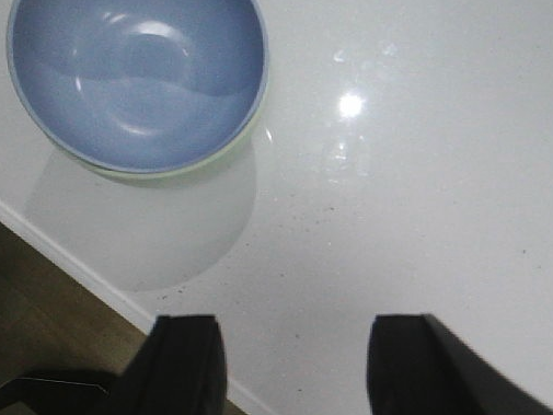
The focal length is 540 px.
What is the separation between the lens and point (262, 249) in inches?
12.96

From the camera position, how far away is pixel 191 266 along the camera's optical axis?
326 millimetres

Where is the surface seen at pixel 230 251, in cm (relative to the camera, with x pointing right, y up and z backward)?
(-2.8, -2.7, -32.9)

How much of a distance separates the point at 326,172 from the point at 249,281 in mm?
86

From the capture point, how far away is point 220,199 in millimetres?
340

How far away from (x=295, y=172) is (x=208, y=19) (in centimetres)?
11.0

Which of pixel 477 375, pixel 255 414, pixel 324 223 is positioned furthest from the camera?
pixel 324 223

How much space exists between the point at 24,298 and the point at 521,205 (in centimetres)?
96.2

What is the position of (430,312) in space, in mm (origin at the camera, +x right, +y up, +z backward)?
(90, -61, -314)

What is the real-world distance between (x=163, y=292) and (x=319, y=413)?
11.2 cm

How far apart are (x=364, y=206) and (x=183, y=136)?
0.122 meters

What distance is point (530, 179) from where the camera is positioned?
0.345m

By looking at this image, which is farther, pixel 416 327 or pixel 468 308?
pixel 468 308

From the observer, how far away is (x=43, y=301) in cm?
103.8

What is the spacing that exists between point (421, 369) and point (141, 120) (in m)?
0.289

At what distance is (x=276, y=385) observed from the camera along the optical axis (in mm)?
302

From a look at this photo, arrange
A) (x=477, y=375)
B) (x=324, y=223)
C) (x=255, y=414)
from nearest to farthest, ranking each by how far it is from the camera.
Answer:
(x=477, y=375), (x=255, y=414), (x=324, y=223)

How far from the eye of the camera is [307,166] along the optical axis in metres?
0.348

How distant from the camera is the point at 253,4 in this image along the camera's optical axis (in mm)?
307

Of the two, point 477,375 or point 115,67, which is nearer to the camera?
point 477,375

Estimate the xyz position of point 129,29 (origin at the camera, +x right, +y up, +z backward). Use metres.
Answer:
(-0.093, 0.113, -0.347)

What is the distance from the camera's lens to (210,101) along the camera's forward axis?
1.139ft

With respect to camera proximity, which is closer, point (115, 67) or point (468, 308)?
point (468, 308)
